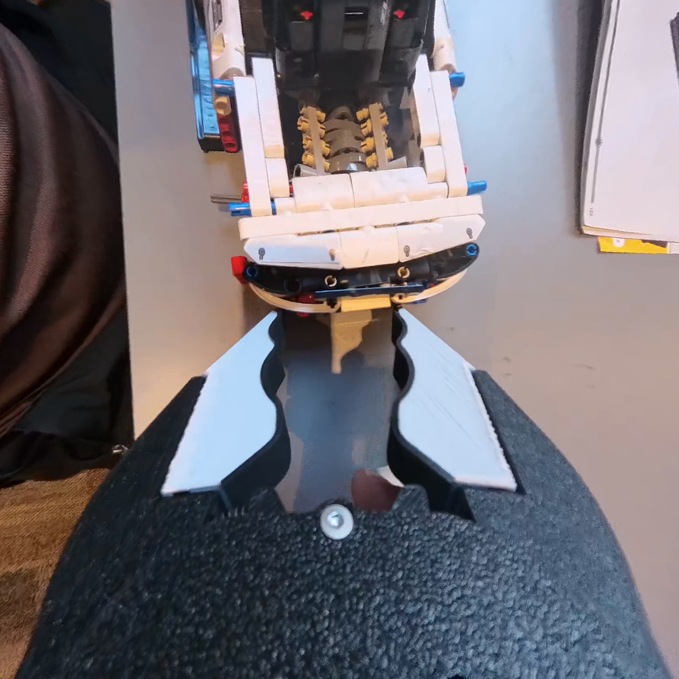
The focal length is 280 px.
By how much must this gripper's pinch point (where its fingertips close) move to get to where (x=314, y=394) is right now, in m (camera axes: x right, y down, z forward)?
(-0.013, 0.045, 0.005)

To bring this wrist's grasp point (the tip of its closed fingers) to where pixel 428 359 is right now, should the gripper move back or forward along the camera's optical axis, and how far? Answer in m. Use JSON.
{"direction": "back", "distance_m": 0.053}

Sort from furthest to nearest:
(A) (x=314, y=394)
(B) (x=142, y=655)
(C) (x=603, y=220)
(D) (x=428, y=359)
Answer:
(C) (x=603, y=220)
(A) (x=314, y=394)
(D) (x=428, y=359)
(B) (x=142, y=655)

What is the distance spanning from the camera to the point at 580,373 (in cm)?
17.8

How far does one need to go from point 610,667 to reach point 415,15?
16.2cm

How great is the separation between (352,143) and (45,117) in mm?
201

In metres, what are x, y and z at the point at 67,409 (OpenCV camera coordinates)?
(-0.186, 0.048, 0.195)

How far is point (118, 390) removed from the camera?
0.22 m

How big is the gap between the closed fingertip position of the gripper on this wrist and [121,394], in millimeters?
192

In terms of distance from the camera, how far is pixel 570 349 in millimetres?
177

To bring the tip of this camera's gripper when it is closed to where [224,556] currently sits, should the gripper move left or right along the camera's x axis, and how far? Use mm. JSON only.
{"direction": "left", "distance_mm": 19}

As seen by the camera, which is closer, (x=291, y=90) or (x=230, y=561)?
(x=230, y=561)

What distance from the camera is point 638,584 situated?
17.6 cm

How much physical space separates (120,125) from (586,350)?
11.68 inches

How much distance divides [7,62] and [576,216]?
1.169 feet

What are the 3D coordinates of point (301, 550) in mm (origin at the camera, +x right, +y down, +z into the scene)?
(-6, 35, 48)

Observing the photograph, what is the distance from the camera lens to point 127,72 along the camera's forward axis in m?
0.15

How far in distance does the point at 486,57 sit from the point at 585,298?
16.3cm

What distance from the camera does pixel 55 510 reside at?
73.1cm

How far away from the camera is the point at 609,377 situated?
0.18 m

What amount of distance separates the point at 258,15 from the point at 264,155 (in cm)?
5.2

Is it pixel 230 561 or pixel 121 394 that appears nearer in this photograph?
pixel 230 561

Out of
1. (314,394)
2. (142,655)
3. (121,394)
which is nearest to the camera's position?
(142,655)

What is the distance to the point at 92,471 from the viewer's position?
74.6cm

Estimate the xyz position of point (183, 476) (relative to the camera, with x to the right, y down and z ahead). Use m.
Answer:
(-0.034, 0.030, 0.063)

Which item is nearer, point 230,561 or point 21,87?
point 230,561

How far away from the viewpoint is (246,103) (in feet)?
0.36
